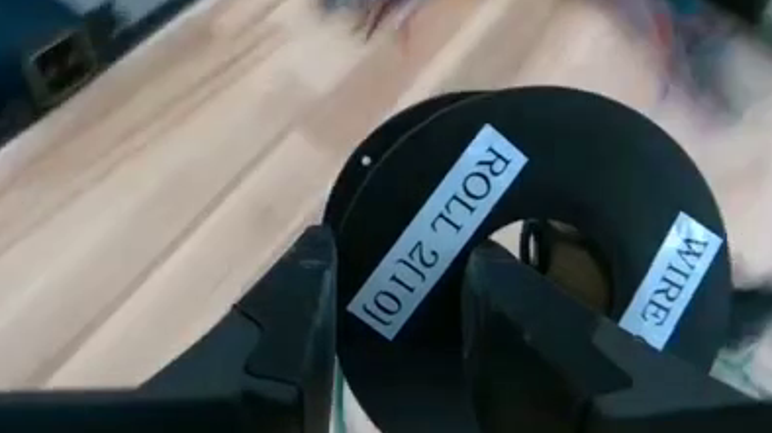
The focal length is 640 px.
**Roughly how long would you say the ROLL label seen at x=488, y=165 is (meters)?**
about 0.04 meters

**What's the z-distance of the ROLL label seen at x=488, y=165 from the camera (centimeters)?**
about 10 centimeters

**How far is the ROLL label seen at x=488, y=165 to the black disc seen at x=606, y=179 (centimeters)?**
about 2 centimeters

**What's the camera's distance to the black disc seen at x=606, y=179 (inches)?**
about 4 inches

